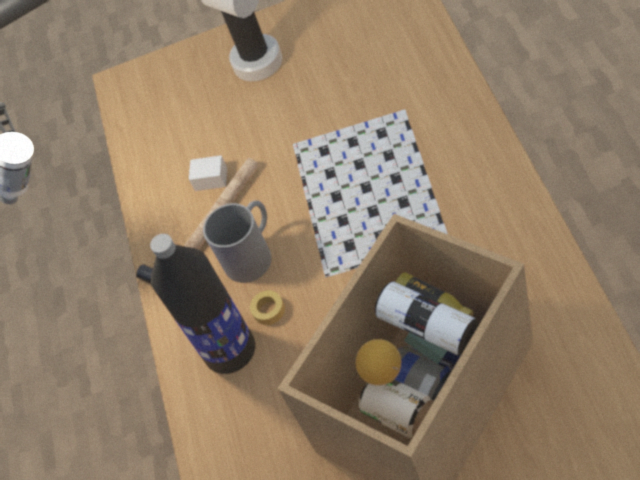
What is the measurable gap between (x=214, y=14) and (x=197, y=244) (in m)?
1.63

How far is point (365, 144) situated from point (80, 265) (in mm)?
1227

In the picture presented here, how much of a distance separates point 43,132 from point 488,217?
5.979 ft

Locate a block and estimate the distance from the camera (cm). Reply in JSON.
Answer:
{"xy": [208, 173], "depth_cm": 179.1}

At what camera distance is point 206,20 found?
3.18 m

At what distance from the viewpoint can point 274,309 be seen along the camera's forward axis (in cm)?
162.3

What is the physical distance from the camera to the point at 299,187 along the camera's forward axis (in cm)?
177.3

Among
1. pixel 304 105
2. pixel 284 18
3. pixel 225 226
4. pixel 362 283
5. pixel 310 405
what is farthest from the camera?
pixel 284 18

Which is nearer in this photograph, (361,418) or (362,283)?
(362,283)

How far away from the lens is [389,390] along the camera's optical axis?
54.34 inches

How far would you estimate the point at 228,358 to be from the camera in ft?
5.12

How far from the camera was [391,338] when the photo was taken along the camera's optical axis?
1553 mm

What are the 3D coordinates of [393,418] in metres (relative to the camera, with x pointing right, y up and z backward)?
(0.099, -0.240, -1.368)

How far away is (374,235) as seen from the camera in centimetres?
168.1

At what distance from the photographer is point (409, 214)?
5.540ft

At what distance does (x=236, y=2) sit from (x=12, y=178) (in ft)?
1.69

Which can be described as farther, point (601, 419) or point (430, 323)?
point (601, 419)

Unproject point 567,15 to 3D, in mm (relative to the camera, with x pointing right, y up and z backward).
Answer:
(694, 629, -2853)
